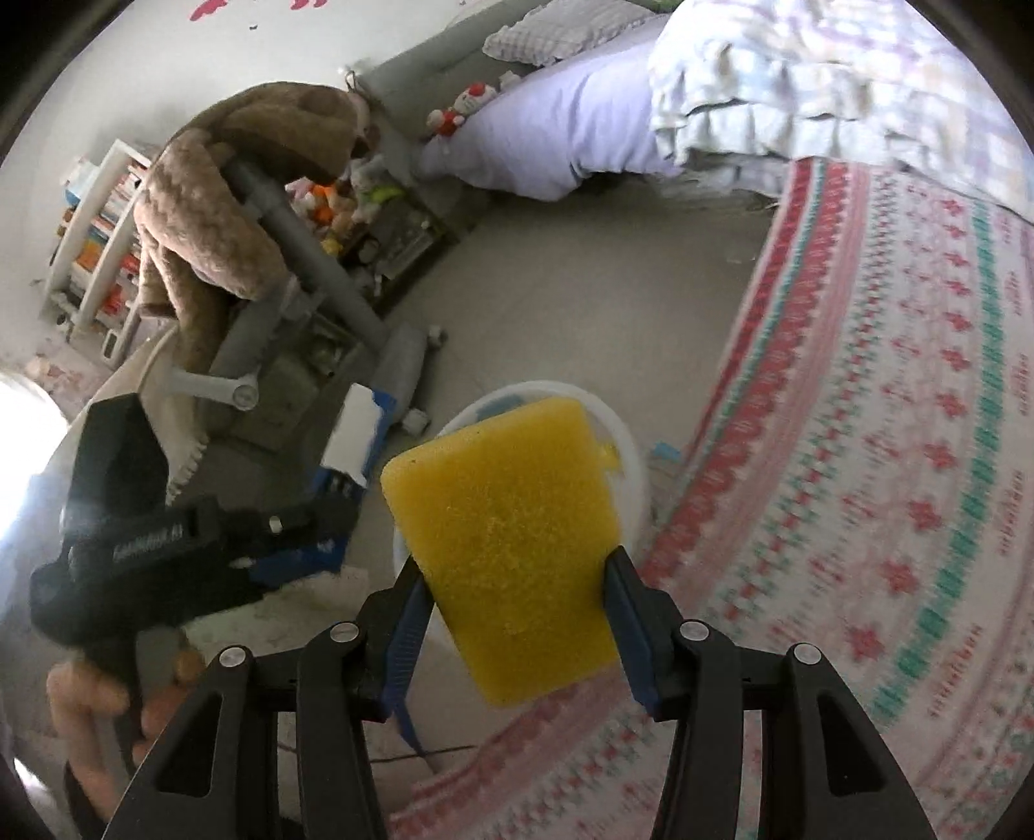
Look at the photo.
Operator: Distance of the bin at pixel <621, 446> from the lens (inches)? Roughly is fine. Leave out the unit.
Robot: 8
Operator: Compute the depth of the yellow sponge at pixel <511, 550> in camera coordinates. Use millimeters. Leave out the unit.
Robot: 99
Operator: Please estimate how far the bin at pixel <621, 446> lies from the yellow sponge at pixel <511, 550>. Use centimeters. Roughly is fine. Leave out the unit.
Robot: 13
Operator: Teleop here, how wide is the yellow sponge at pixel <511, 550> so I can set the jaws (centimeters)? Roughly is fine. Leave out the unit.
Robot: 5
